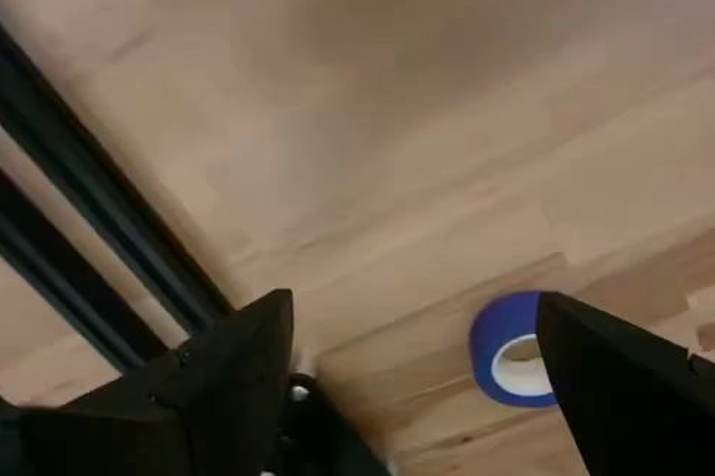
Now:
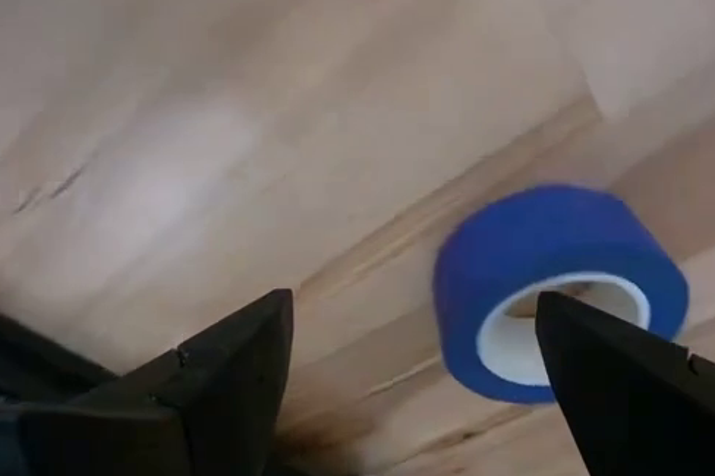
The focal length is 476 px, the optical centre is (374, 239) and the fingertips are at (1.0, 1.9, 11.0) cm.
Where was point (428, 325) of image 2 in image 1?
[462, 356]
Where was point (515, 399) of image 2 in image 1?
[520, 404]
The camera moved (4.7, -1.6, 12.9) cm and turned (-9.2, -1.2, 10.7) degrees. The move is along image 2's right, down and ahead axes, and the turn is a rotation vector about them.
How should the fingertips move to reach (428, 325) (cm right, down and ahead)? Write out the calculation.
In image 1: (462, 356)
Lens distortion: small
With the camera's turn undone = (462, 356) rotated by (9.2, 1.2, -10.7) degrees = (483, 259)
Parallax in y = 259 − 325 = -66 px
Pixels from centre = 259 − 239 = 20 px
Depth = (focal length × move down − pixels from centre × move ahead) / parallax = (476 × (-1.6) − 20 × 12.9) / (-66) = (-761.6 − 258) / (-66) = -1019.6 / (-66) = 15.4 cm
Right of the camera = (x − centre x) × depth / focal length = (428 − 374) × 15.4 / 476 = 1.7 cm
Down from the camera = (y − centre y) × depth / focal length = (325 − 239) × 15.4 / 476 = 2.8 cm
From the fingertips = (right, down, depth) − fingertips = (1.7, 2.8, 15.4) − (1.0, 1.9, 11.0) = (0.7, 0.9, 4.4) cm
Between the fingers? no
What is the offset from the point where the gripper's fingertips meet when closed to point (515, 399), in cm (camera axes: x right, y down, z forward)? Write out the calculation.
In image 1: (520, 404)
Lens distortion: small
With the camera's turn undone = (520, 404) rotated by (9.2, 1.2, -10.7) degrees = (546, 294)
Parallax in y = 294 − 399 = -105 px
Pixels from centre = 294 − 239 = 55 px
Depth = (focal length × move down − pixels from centre × move ahead) / parallax = (476 × (-1.6) − 55 × 12.9) / (-105) = (-761.6 − 709.5) / (-105) = -1471.1 / (-105) = 14.0 cm
Right of the camera = (x − centre x) × depth / focal length = (515 − 374) × 14.0 / 476 = 4.1 cm
Down from the camera = (y − centre y) × depth / focal length = (399 − 239) × 14.0 / 476 = 4.7 cm
From the fingertips = (right, down, depth) − fingertips = (4.1, 4.7, 14.0) − (1.0, 1.9, 11.0) = (3.1, 2.8, 3.0) cm
Between the fingers? no
